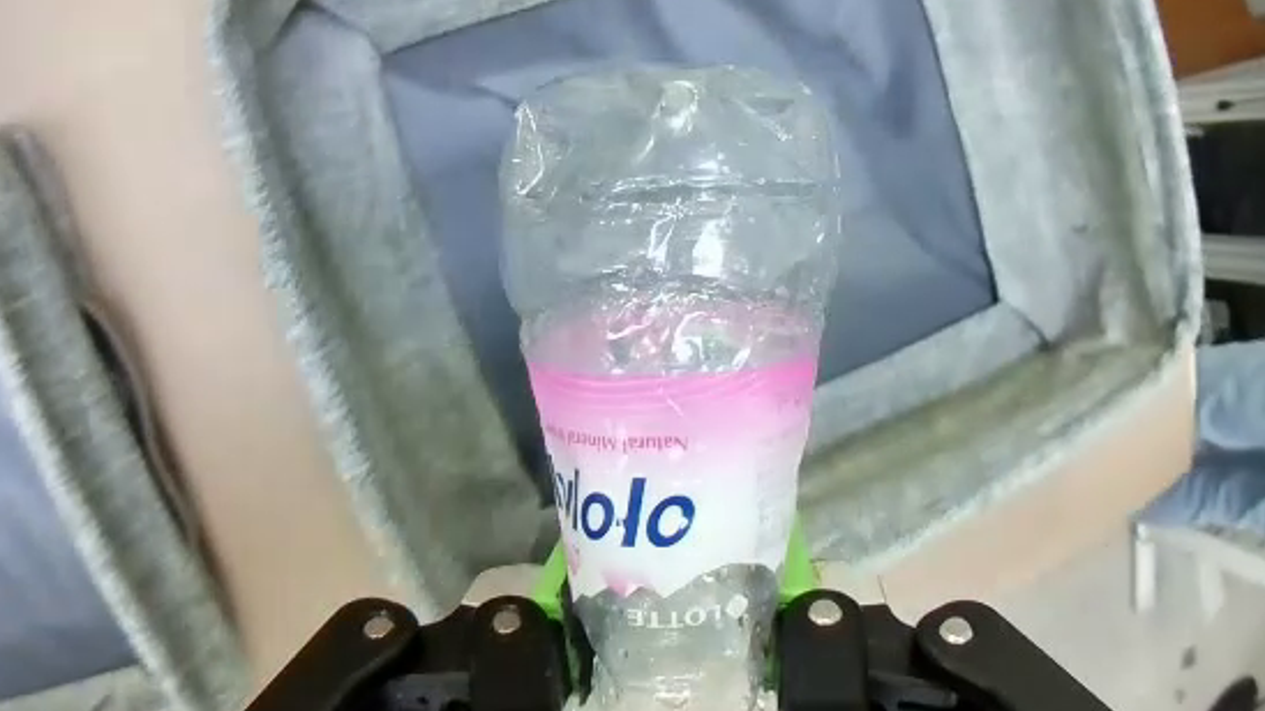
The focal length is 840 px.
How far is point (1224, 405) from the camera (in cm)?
85.3
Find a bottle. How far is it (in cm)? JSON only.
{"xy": [670, 197], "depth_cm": 9.9}
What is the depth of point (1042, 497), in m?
0.358
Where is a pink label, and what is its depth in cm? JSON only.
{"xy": [670, 467], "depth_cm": 10.2}
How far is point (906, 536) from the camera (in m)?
0.242
